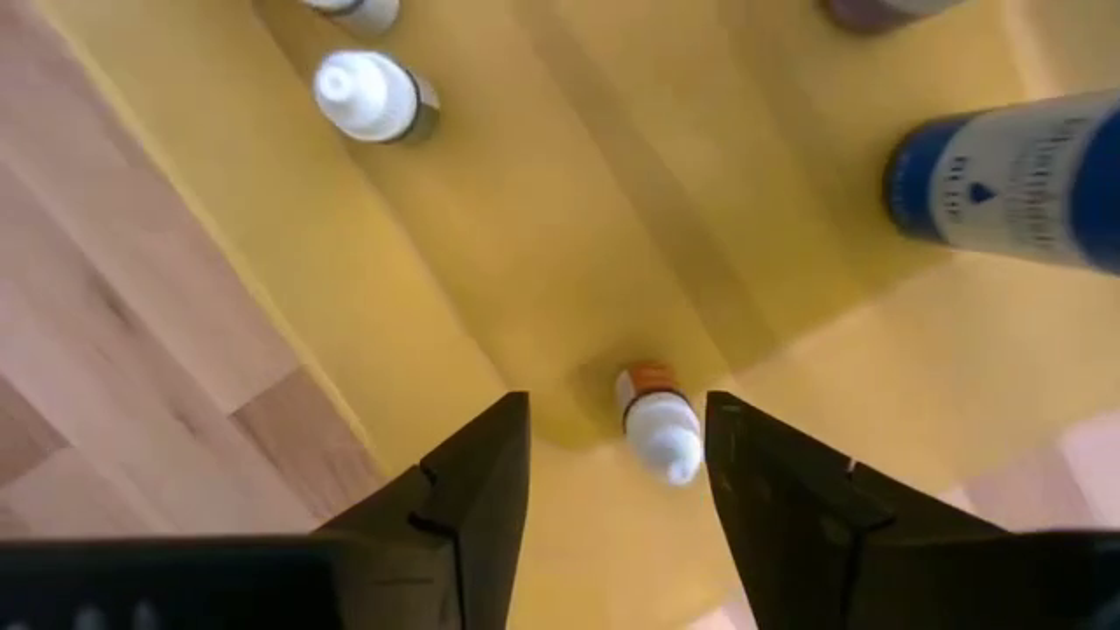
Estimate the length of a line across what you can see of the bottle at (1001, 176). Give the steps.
Real size ≈ 3.2 cm
Endpoints: (1001, 109), (1001, 252)
Size in the image = 252 - 109 = 143 px
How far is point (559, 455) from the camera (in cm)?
17.7
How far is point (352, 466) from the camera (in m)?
0.186
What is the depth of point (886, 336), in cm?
17.0
